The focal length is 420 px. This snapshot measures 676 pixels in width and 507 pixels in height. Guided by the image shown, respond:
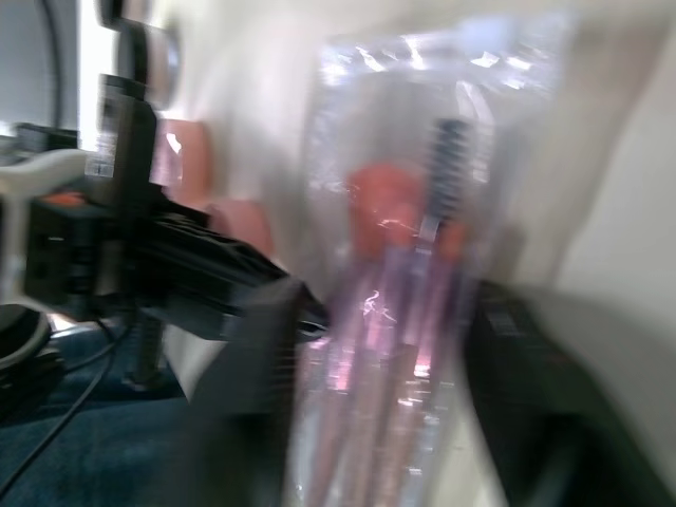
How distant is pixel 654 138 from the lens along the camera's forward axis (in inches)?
2.91

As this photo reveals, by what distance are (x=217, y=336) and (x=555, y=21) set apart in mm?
126

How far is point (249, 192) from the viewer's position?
20.5 cm

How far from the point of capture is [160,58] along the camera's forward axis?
0.270 meters

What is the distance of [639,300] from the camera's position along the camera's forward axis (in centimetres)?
7.7

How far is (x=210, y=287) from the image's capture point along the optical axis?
5.35 inches

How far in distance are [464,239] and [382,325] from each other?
0.031m

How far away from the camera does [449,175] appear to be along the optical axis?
0.088 m

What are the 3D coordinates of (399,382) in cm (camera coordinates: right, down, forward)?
(1.5, 3.3, 10.3)

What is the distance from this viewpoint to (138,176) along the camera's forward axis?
0.139 meters

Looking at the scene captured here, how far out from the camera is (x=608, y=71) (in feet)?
0.254

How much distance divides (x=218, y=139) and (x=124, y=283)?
118 mm

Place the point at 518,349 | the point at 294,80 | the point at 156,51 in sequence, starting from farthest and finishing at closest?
the point at 156,51 → the point at 294,80 → the point at 518,349

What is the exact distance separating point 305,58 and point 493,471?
0.144m

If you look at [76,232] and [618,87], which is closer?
[618,87]

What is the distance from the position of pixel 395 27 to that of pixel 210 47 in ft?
0.520

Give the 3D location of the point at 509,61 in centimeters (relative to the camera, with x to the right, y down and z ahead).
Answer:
(3.6, -3.9, 8.7)

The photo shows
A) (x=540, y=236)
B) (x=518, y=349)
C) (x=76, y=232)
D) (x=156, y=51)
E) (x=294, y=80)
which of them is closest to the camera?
(x=518, y=349)

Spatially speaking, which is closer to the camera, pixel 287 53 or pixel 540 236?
pixel 540 236

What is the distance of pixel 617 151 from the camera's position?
0.078m

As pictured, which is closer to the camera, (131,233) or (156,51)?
(131,233)

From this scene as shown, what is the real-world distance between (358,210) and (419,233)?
22 millimetres

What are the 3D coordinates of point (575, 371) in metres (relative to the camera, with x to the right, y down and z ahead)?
(0.037, 0.020, 0.065)
